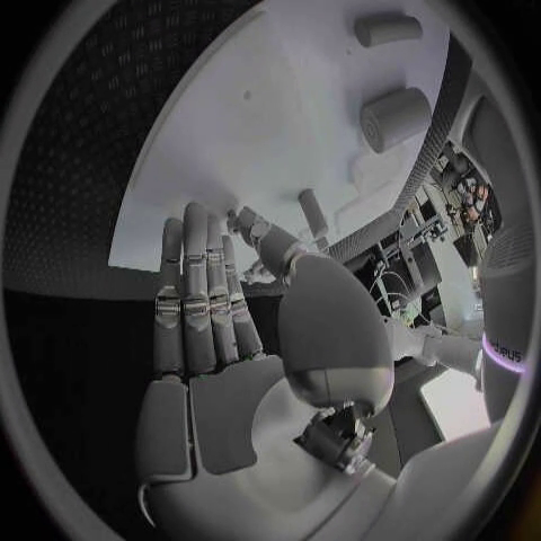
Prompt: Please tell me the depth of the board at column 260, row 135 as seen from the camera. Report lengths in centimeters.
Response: 8.2cm

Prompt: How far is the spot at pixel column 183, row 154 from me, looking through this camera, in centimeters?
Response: 7.2cm

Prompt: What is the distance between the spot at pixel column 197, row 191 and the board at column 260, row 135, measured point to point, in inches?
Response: 2.1in

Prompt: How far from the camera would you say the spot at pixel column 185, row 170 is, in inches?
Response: 3.2in

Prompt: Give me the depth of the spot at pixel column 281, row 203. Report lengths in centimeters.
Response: 15.2cm

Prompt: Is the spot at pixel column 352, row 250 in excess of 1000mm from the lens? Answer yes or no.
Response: no

